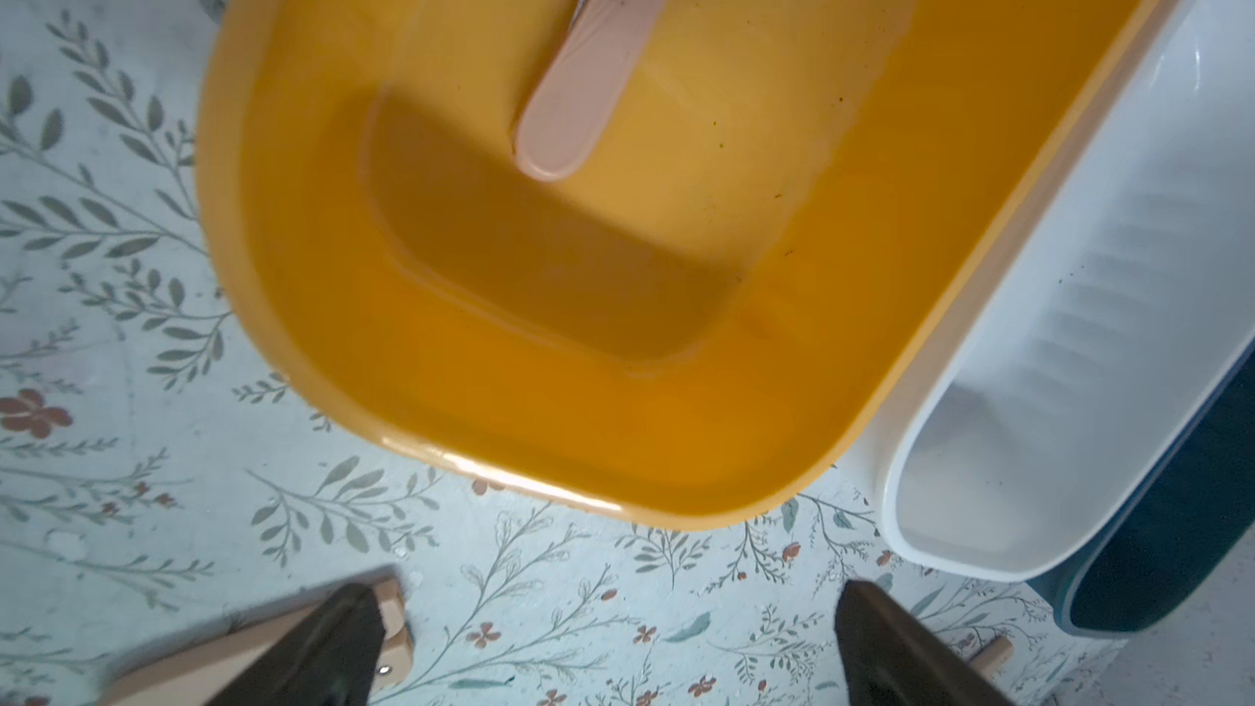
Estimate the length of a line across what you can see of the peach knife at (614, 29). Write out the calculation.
Physical span ≈ 2.0 cm
Edge pixels: (576, 11), (646, 44)
Span in pixels = √((646 - 576)² + (44 - 11)²) = 77 px
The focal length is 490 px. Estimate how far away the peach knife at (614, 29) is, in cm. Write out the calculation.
Depth = focal length · physical span / span in pixels = 490 · 2.0 / 77 = 12.7 cm
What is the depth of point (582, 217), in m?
0.158
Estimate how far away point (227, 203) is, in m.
0.075
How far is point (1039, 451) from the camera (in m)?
0.240
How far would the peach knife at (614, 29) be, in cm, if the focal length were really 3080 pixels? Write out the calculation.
Depth = focal length · physical span / span in pixels = 3080 · 2.0 / 77 = 80.0 cm
